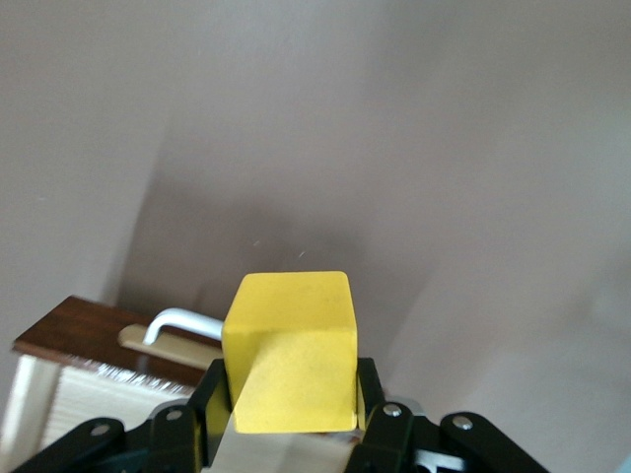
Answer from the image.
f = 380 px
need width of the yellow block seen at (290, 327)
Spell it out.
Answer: Five centimetres.
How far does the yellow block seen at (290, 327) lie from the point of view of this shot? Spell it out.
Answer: Fourteen centimetres.
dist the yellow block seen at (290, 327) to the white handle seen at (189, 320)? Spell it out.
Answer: Twenty centimetres.
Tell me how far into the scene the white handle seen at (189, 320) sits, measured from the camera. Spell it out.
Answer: Thirty-one centimetres.
